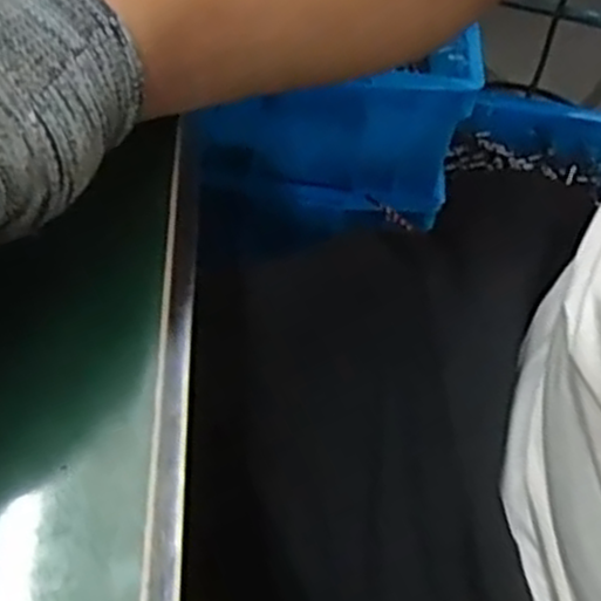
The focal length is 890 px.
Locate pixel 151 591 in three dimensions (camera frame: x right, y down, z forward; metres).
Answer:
(-0.034, 0.064, 0.204)

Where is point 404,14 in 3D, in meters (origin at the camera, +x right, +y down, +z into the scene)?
(0.038, -0.105, 0.321)

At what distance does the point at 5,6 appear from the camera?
200 millimetres

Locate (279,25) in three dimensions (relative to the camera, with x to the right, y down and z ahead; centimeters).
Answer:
(-0.7, -8.9, 28.0)

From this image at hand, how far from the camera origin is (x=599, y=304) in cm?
26.3

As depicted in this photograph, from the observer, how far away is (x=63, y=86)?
203mm

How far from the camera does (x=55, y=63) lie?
0.664ft

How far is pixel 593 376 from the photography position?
0.861 feet

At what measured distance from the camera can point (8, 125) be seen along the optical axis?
0.620 feet

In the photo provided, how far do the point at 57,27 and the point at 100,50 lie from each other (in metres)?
0.013

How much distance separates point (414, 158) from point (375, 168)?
0.041 metres

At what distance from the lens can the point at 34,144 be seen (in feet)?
0.640

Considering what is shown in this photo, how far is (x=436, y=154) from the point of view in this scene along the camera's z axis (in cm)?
91.6

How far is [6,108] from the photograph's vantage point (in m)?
0.189
